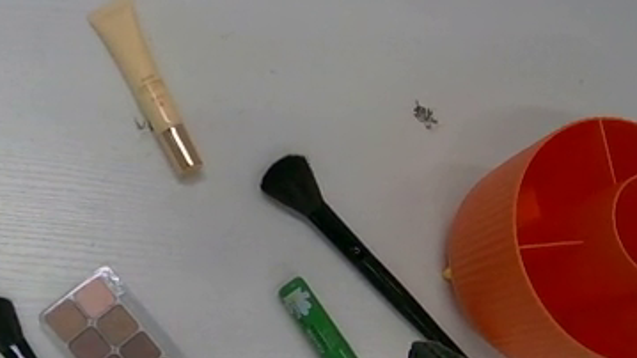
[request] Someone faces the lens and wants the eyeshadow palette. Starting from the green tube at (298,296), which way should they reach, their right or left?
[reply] Right
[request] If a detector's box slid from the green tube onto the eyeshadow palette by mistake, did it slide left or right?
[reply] Left
